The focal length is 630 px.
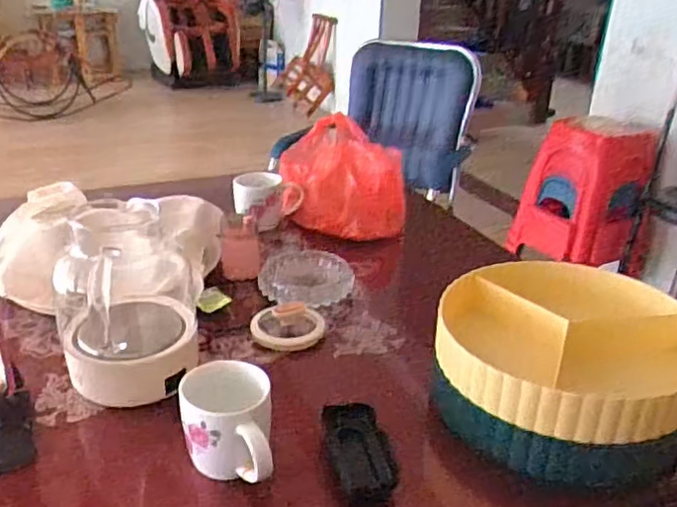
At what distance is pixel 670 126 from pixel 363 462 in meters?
2.122

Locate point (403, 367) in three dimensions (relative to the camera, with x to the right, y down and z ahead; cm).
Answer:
(7.3, 12.7, 71.1)

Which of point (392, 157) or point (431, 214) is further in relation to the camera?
point (431, 214)

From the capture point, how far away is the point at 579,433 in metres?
0.533

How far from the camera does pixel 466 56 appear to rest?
185.3 cm

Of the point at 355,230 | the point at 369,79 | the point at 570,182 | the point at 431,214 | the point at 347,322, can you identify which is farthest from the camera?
the point at 570,182

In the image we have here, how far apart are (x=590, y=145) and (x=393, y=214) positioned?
145.2 cm

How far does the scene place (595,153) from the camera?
2250 millimetres

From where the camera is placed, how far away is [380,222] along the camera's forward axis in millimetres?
1011

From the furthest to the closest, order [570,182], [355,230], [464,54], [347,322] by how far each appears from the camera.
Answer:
[570,182] → [464,54] → [355,230] → [347,322]

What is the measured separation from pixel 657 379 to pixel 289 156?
0.737 m

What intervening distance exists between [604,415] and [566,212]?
6.468ft

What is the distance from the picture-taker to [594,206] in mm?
2393

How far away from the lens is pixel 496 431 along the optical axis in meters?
0.584

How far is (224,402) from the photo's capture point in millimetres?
541

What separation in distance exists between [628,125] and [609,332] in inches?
72.13

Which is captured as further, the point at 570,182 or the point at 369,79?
the point at 570,182

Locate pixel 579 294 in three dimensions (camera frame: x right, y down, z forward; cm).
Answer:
(28.5, 4.8, 76.7)

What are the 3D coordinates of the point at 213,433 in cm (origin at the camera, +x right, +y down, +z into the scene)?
(-10.5, 15.1, 52.3)

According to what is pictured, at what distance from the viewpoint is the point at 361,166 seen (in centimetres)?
102.5

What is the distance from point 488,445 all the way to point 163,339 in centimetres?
34.6

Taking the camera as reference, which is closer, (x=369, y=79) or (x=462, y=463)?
(x=462, y=463)

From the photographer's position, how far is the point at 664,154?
225.2 centimetres
